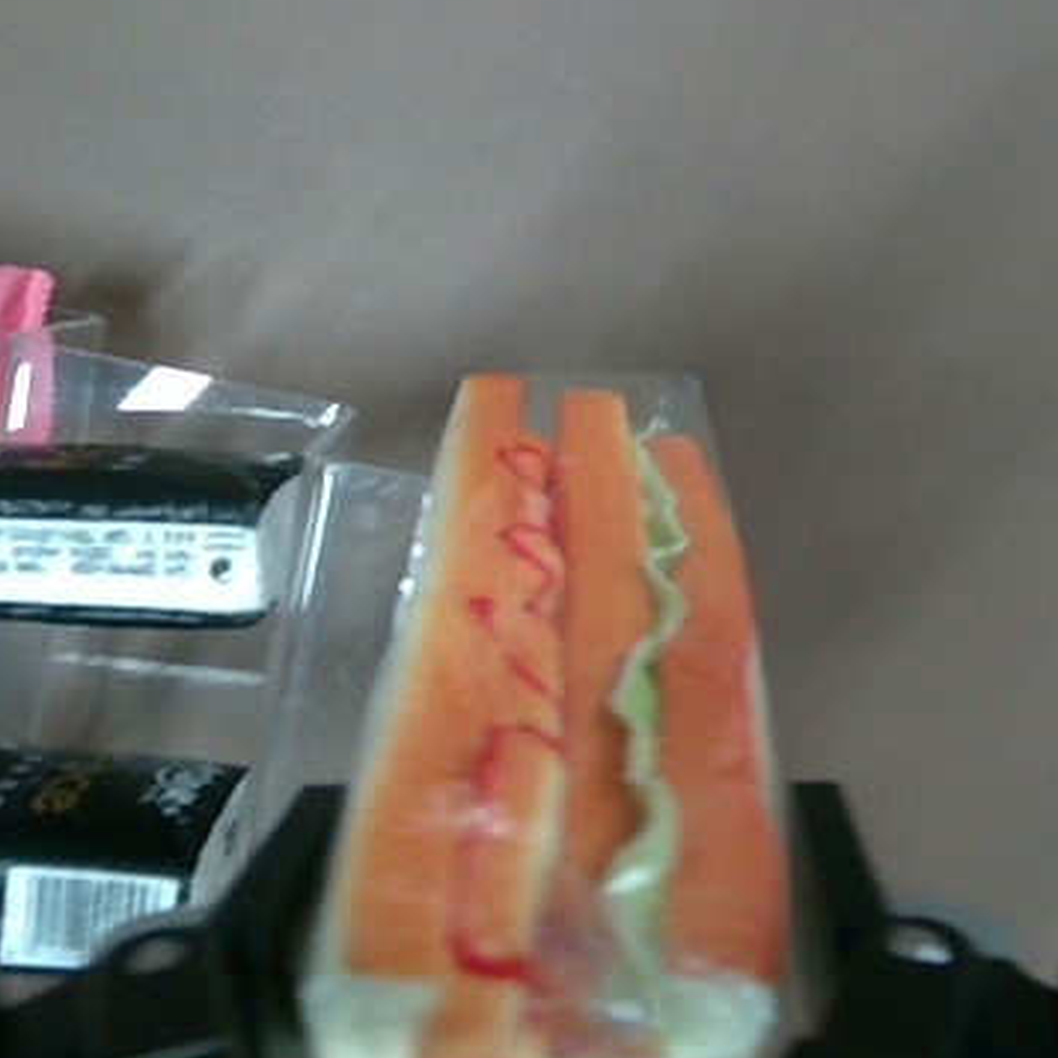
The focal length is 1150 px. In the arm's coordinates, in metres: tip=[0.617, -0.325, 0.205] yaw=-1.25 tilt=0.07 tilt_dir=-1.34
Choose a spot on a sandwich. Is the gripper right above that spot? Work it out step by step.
Sandwich: pixel (563, 693)
Going straight down, the gripper lands at: (577, 822)
Offset right in the picture ≈ -0.001 m
Offset up in the picture ≈ 0.022 m
Picture right, in the arm's axes = (cos(yaw), sin(yaw)) = (cos(-1.25), sin(-1.25)) = (0.315, -0.949)
Picture up, in the arm's axes = (-sin(yaw), cos(yaw)) = (0.949, 0.315)
Move = offset right × picture right + offset up × picture up = -0.001 × (0.315, -0.949) + 0.022 × (0.949, 0.315) = (0.021, 0.008) m
Goal = tip + move = (0.617, -0.325) + (0.021, 0.008) = (0.638, -0.317) m
Distance to move = √(0.021² + 0.008²) = 0.022 m
Lined up (within 0.02 m)? 0.022 ≥ 0.02, so no
